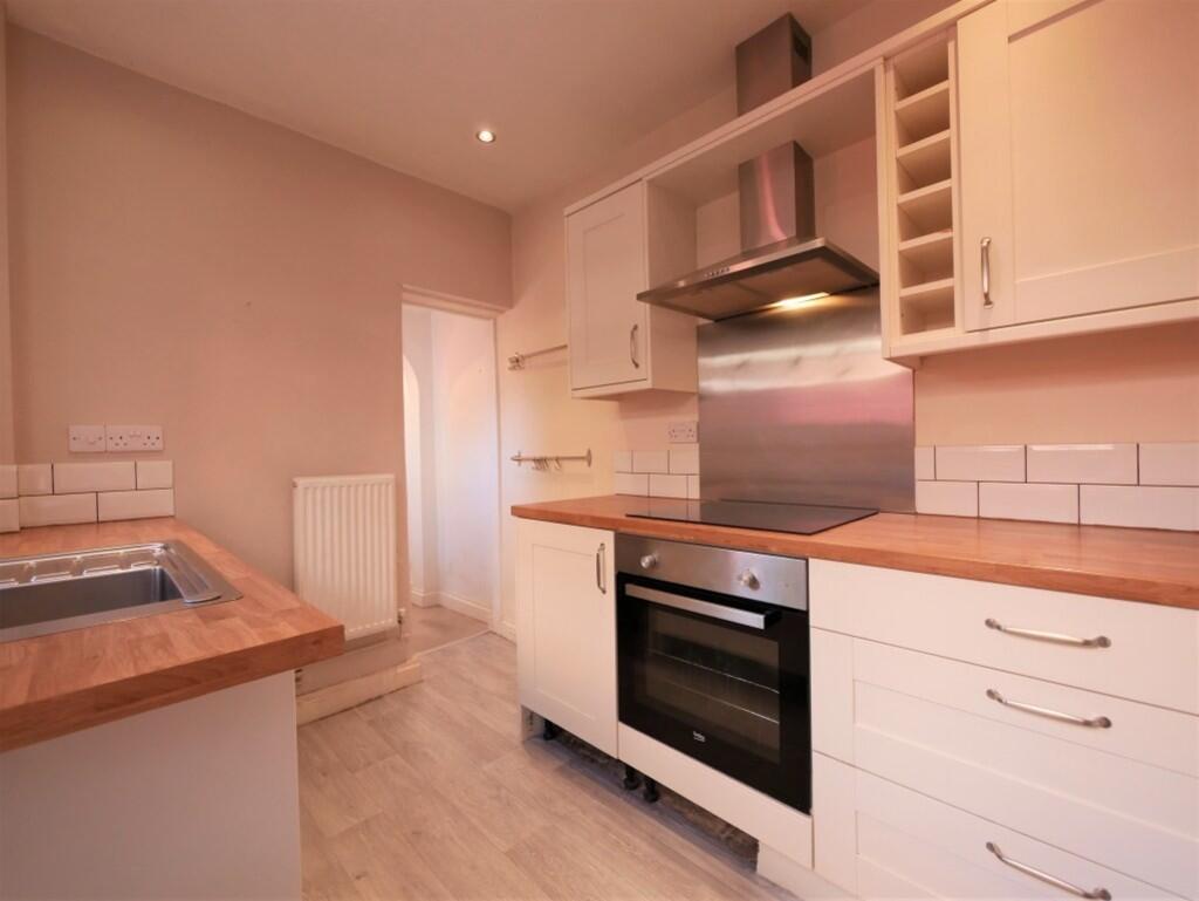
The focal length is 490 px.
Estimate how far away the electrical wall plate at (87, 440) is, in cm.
166.6
